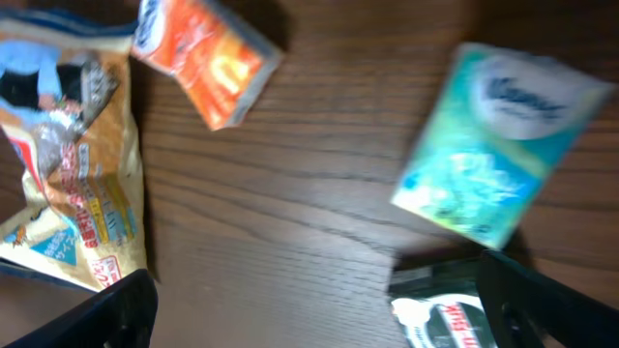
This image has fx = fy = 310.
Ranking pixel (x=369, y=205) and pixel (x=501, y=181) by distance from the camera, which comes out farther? pixel (x=369, y=205)
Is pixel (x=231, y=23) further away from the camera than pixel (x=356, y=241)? no
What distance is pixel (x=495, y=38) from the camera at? 13.5 centimeters
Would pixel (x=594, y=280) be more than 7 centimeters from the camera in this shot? yes
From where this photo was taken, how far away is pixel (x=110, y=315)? 7.0 centimeters
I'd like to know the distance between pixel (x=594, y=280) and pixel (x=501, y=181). 8.3 centimeters
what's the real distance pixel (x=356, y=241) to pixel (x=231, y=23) 13.7 centimeters
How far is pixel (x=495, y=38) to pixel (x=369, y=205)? 10.0 centimeters
